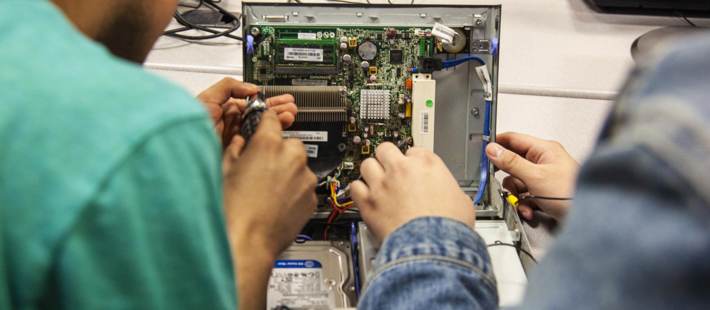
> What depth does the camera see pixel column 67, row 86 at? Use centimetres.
33.2 cm
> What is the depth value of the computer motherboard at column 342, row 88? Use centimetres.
70.9 cm
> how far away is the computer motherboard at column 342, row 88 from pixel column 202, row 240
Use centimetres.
38.3 cm
